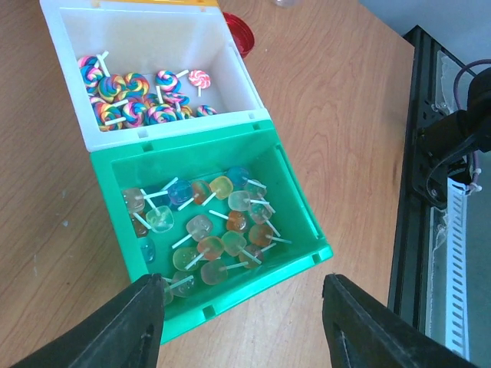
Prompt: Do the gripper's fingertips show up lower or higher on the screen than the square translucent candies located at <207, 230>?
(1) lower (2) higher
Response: 1

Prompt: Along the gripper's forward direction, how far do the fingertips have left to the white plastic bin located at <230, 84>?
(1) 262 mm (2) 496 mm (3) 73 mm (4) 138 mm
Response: 1

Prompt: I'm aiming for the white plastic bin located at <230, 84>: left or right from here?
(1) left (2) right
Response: 1

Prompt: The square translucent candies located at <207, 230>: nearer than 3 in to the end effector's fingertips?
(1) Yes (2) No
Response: 2

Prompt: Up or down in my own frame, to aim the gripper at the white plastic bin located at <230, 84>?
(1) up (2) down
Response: 1

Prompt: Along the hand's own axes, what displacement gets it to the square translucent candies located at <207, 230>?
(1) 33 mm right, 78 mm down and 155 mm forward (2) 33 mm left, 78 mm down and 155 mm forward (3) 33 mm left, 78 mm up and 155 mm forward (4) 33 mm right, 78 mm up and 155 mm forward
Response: 2

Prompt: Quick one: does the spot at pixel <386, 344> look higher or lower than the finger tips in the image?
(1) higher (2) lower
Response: 2

